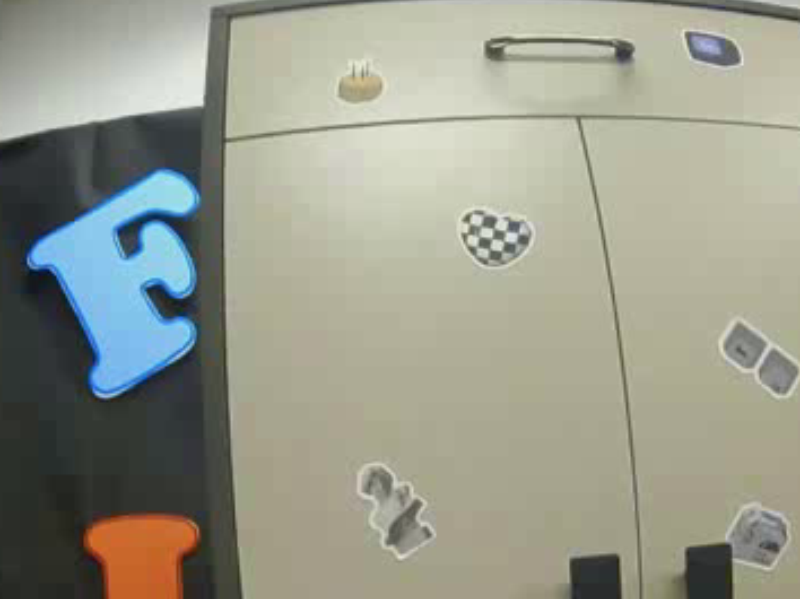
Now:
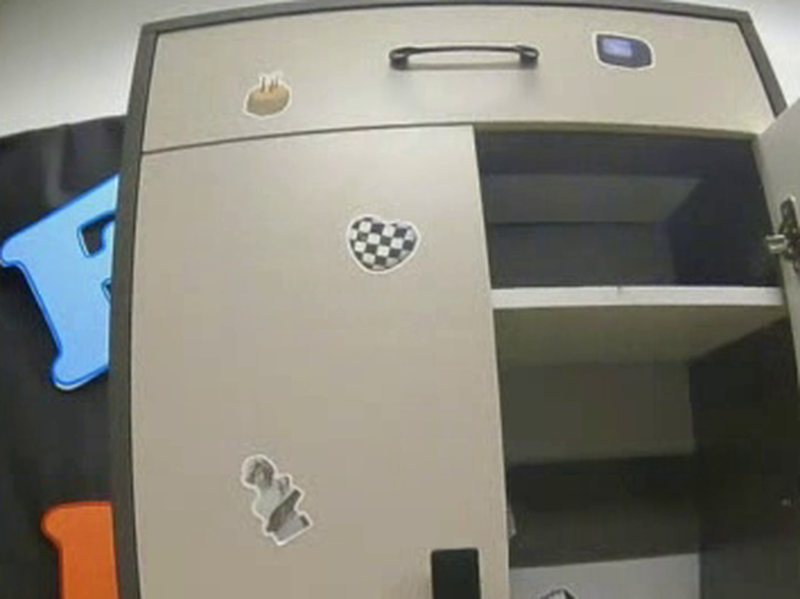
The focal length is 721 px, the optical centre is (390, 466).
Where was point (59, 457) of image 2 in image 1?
[101, 470]
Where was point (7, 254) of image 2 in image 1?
[38, 257]
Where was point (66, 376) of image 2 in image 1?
[105, 384]
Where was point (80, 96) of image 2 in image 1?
[105, 94]
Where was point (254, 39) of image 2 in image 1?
[337, 25]
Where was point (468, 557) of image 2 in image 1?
[609, 564]
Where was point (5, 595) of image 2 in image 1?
out of view
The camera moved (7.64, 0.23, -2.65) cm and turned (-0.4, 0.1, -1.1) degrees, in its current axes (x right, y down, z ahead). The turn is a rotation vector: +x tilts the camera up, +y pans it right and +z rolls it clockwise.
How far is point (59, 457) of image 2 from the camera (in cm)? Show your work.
In image 1: (101, 470)
Lens distortion: too large to triangulate
Estimated depth ≈ 94.2 cm
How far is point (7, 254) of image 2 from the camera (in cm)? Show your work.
In image 1: (38, 257)
Lens distortion: too large to triangulate
Estimated depth ≈ 95.7 cm
